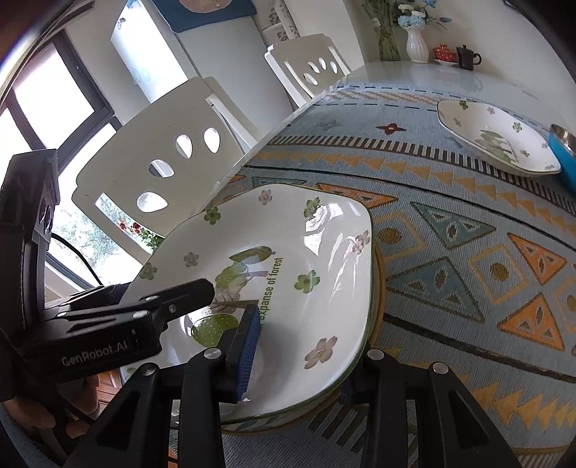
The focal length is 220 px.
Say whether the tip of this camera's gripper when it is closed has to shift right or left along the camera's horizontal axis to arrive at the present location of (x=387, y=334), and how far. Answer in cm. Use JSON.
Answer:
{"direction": "right", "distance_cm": 5.8}

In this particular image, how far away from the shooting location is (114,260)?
49.24 inches

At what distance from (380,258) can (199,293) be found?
12.0cm

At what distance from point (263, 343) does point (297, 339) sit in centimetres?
2.2

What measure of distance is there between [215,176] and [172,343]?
32.8cm

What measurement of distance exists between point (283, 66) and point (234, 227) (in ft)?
1.595

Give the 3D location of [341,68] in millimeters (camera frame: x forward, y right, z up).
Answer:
(535, 170, 626)

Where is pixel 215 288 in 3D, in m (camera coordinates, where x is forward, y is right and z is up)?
(0.170, -0.060, -0.028)

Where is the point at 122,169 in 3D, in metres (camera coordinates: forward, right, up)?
(0.267, -0.277, 0.140)

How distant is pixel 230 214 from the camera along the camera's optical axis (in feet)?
0.637

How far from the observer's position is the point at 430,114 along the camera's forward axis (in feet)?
0.780

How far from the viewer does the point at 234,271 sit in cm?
17.3

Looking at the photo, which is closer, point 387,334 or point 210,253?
point 387,334

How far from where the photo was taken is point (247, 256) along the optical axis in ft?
0.575

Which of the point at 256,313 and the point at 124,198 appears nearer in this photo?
the point at 256,313

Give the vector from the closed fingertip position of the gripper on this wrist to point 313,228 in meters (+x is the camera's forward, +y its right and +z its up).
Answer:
(0.024, 0.015, 0.055)

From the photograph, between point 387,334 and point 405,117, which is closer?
point 387,334

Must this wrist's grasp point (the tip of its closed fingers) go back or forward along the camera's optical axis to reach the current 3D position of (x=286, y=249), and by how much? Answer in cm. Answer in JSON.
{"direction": "forward", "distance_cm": 3.4}

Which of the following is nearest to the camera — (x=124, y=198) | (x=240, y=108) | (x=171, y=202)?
(x=124, y=198)

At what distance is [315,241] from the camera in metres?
0.150

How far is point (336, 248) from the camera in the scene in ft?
0.442

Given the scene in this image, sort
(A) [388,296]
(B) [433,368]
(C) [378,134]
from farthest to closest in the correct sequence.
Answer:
(C) [378,134] > (A) [388,296] > (B) [433,368]

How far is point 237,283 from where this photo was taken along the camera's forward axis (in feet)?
0.543

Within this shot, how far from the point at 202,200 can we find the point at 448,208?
0.377 metres

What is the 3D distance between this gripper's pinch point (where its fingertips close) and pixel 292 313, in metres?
0.003

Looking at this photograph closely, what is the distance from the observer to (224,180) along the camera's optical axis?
11.35 inches

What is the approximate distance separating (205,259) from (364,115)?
1.010ft
